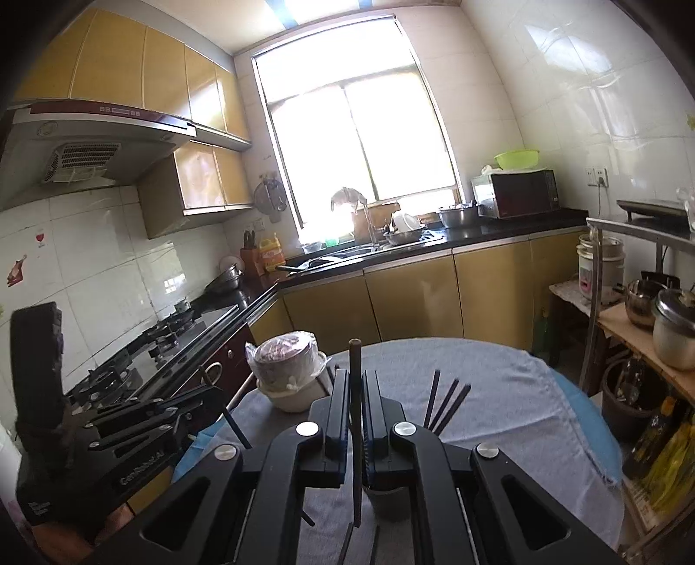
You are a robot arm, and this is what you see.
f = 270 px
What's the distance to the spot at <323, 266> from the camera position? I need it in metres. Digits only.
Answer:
1.32
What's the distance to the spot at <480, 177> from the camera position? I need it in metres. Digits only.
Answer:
1.30
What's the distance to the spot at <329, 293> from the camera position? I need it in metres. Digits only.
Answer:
1.29
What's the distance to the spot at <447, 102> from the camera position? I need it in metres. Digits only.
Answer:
1.34
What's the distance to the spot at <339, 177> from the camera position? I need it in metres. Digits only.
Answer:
1.68
